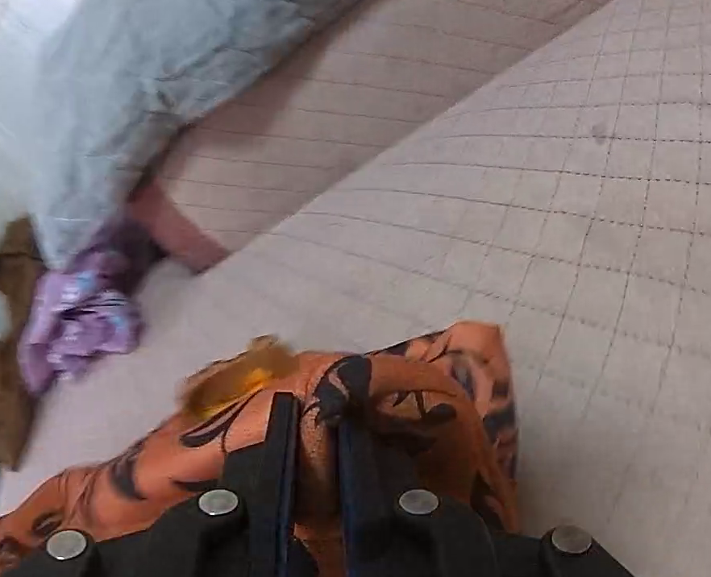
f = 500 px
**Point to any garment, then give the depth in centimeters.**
(408, 383), 11.5 cm

